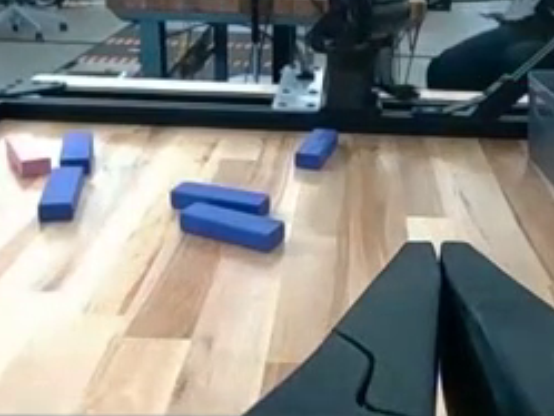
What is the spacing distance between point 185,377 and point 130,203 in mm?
233

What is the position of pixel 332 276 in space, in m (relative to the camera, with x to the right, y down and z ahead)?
(0.039, 0.045, 0.488)

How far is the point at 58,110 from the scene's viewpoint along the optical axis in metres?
0.793

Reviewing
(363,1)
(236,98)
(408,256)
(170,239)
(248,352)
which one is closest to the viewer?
(408,256)

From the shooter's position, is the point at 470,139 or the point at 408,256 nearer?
the point at 408,256

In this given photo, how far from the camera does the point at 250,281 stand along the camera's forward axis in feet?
1.588

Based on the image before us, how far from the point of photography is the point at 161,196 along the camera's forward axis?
0.612 meters

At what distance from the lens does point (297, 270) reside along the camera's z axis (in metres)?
0.495

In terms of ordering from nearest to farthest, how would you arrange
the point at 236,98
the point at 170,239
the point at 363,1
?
the point at 170,239, the point at 363,1, the point at 236,98

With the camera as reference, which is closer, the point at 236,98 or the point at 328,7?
the point at 328,7

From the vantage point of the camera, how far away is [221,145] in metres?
0.722

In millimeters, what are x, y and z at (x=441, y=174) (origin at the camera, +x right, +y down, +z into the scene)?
(153, -31, 652)

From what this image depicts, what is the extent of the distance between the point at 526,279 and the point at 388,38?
0.342m

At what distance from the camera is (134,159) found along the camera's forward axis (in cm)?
68.9

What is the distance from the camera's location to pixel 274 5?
70.86 inches

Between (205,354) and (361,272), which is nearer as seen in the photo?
(205,354)

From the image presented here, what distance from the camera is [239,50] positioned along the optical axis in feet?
8.360

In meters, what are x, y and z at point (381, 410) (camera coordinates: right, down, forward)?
(0.009, 0.016, 0.060)

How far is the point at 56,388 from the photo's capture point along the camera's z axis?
1.279ft

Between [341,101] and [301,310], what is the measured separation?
14.35 inches

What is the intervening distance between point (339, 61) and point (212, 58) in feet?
5.943

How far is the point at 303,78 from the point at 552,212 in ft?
1.287

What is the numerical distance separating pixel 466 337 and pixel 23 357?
373mm
